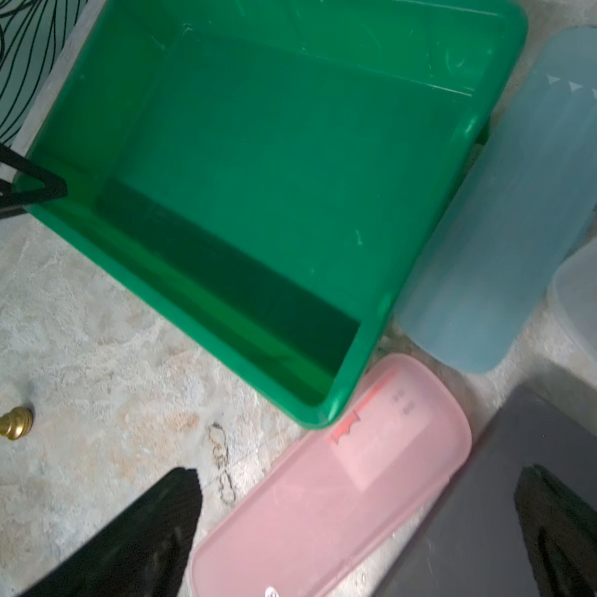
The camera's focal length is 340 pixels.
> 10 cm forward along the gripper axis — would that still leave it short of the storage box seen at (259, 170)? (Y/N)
Y
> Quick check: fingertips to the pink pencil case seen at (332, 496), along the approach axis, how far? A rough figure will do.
Roughly 8 cm.
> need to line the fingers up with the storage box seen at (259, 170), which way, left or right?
Pretty sure it's left.
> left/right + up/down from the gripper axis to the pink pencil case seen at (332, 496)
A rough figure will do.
It's 1 cm left and 13 cm down.
